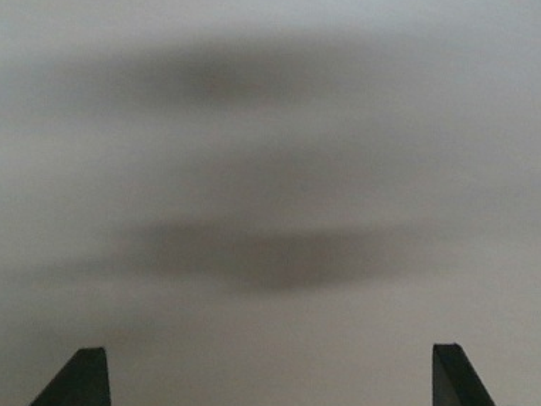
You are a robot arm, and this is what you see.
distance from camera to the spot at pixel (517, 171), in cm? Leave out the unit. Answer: 25.0
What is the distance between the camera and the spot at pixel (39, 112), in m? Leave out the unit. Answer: 0.257
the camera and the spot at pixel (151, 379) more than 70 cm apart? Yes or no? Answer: No.
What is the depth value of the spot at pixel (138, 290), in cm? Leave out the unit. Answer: 28.3
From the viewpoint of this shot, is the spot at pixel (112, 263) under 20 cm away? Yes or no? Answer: No.
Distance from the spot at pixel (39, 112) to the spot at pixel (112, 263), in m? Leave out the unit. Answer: 0.080
